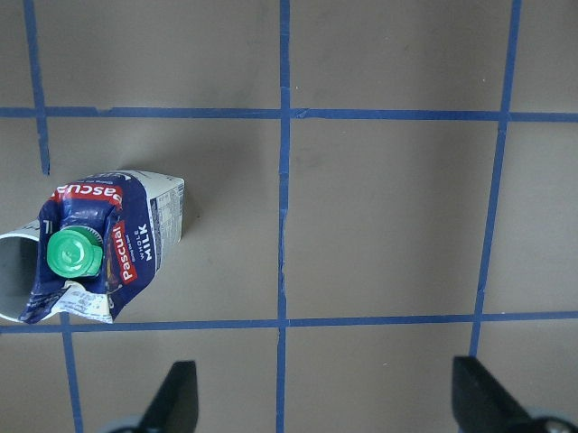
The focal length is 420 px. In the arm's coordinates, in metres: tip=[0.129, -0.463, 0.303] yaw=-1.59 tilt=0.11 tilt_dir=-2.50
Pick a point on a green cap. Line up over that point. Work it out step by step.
Green cap: at (75, 250)
Where the gripper would land: (283, 219)
Gap right in the picture ≈ -0.139 m
Gap up in the picture ≈ 0.021 m (measured parallel to the ground, though from here the point appears below the landing spot)
Picture right, in the arm's axes = (cos(yaw), sin(yaw)) = (cos(-1.59), sin(-1.59)) = (-0.019, -1.000)
Picture up, in the arm's axes = (-sin(yaw), cos(yaw)) = (1.000, -0.019)
Move = gap right × picture right + gap up × picture up = -0.139 × (-0.019, -1.000) + 0.021 × (1.000, -0.019) = (0.024, 0.139) m
Target = tip + move = (0.129, -0.463) + (0.024, 0.139) = (0.153, -0.324) m
Length of the move = √(0.024² + 0.139²) = 0.141 m
Lined up before the move (within 0.02 m)? 0.141 ≥ 0.02, so no
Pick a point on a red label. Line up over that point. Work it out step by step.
Red label: at (129, 275)
Where the gripper would land: (283, 219)
Gap right in the picture ≈ -0.121 m
Gap up in the picture ≈ -0.008 m
Picture right, in the arm's axes = (cos(yaw), sin(yaw)) = (cos(-1.59), sin(-1.59)) = (-0.019, -1.000)
Picture up, in the arm's axes = (-sin(yaw), cos(yaw)) = (1.000, -0.019)
Move = gap right × picture right + gap up × picture up = -0.121 × (-0.019, -1.000) + (-0.008) × (1.000, -0.019) = (-0.006, 0.121) m
Target = tip + move = (0.129, -0.463) + (-0.006, 0.121) = (0.123, -0.342) m
Length of the move = √((-0.006)² + 0.121²) = 0.121 m
Lined up before the move (within 0.02 m)? 0.121 ≥ 0.02, so no
